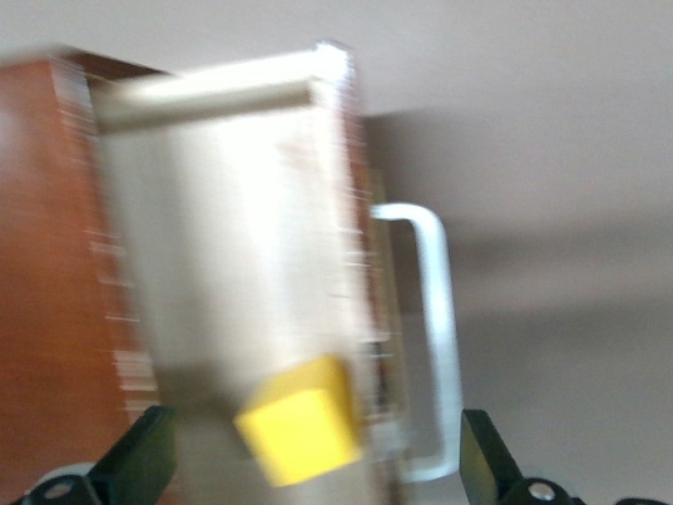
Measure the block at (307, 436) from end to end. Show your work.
True size ≈ 6.4 cm
Endpoints: (281, 373), (323, 474)
Size in the image = √((323 - 281)² + (474 - 373)²) = 109 px
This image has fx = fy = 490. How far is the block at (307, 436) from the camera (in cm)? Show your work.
Depth = focal length × true size / size in the image = 490 × 6.4 / 109 = 28.8 cm
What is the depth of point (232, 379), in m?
0.305
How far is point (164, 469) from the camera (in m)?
0.144
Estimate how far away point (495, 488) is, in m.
0.113
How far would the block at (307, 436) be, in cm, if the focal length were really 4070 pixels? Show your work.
Depth = focal length × true size / size in the image = 4070 × 6.4 / 109 = 239.0 cm
